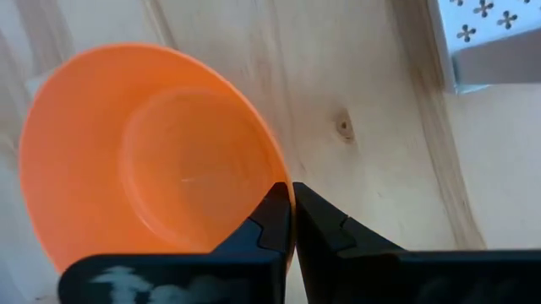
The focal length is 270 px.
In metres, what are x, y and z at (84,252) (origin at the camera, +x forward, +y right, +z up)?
(0.127, -0.086, -0.048)

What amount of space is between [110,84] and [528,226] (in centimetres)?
21.1

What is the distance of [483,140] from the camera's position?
0.13 meters

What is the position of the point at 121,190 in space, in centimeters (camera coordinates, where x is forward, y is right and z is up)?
(14.8, -8.0, -2.2)

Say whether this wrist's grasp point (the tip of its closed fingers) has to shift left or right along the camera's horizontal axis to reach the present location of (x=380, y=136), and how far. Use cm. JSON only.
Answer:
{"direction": "right", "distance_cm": 4.6}

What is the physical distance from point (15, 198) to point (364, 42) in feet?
0.79

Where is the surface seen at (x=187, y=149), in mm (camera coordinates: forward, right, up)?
(146, -43, 0)

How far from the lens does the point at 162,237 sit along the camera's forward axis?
151 millimetres

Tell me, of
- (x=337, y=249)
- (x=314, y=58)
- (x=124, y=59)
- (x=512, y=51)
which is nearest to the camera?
(x=337, y=249)

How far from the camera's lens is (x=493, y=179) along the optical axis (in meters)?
0.13

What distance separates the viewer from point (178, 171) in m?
0.15

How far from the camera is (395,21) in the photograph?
12.6 cm

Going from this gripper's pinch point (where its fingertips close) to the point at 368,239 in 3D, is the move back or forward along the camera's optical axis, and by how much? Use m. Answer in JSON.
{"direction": "back", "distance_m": 0.044}

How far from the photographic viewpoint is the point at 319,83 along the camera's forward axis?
13.8 centimetres

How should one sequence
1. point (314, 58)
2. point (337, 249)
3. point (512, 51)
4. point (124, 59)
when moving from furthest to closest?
point (314, 58) > point (124, 59) > point (512, 51) > point (337, 249)

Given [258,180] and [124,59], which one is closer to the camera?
[124,59]

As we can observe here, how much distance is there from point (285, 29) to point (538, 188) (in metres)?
0.14

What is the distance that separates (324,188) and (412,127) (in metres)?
0.05

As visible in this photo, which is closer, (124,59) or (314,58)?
(124,59)

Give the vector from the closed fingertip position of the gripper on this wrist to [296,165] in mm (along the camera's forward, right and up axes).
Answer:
(39, 4, 11)

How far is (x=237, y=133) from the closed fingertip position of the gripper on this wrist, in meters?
0.05

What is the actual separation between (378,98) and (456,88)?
3.3 cm

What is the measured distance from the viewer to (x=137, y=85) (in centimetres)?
12.9

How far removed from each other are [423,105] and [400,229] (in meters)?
0.07

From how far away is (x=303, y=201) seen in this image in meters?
0.09

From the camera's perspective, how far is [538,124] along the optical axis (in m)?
0.12

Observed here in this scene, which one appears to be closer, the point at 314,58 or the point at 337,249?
the point at 337,249
